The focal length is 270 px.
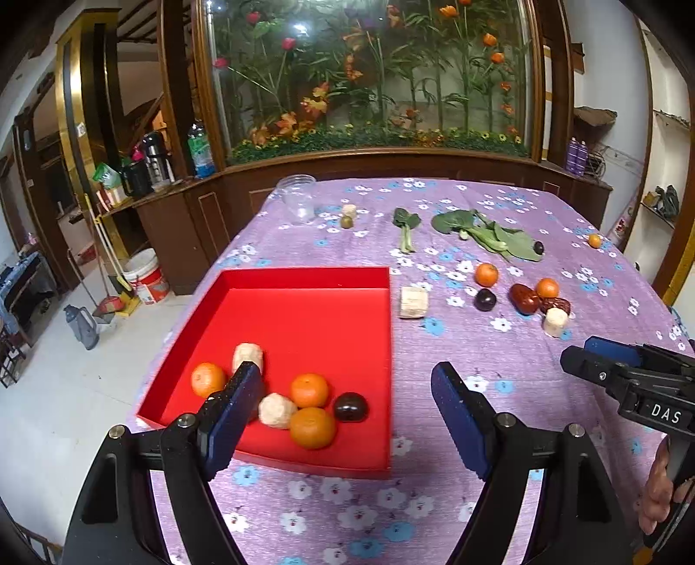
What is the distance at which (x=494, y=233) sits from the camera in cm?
41.2

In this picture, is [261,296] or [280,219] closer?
[261,296]

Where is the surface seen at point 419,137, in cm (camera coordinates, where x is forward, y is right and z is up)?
(118.0, 37.8, 80.1)

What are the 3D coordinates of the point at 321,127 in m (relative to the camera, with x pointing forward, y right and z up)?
(1.184, -0.131, 0.851)

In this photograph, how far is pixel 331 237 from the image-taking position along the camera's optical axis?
456 millimetres

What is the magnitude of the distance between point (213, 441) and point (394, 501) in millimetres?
159

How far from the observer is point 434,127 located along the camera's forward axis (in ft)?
3.795

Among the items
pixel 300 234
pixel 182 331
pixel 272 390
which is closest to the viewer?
pixel 272 390

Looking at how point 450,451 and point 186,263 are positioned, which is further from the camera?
point 186,263

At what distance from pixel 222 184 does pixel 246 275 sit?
124.2 centimetres

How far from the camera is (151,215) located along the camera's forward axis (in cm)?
121.8

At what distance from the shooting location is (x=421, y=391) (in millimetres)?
226

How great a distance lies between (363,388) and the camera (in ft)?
0.766

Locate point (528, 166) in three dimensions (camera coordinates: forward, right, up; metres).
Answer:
(1.125, 1.027, 0.715)

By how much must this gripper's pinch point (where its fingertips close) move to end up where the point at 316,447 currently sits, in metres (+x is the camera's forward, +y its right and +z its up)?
(0.047, -0.023, -0.083)

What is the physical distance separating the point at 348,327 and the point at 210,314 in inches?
7.20

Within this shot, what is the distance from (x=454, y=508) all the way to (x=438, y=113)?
1.527m

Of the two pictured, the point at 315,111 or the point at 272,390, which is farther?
the point at 315,111

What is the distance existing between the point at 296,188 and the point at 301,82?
1.023 meters

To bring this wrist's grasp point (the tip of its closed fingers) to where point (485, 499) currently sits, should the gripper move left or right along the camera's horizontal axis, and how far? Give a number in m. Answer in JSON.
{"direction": "right", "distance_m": 0.033}

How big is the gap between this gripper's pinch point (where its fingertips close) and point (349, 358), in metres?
0.134

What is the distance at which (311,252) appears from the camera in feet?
1.393

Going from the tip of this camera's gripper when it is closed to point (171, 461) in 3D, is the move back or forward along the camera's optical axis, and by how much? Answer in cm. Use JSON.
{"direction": "back", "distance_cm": 8.1}

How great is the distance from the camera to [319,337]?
0.285 m

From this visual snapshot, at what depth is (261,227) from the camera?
19.74 inches

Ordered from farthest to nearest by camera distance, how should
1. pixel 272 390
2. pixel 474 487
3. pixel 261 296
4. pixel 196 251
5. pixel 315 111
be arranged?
pixel 196 251 > pixel 315 111 > pixel 261 296 > pixel 272 390 > pixel 474 487

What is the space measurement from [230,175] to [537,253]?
1.432 metres
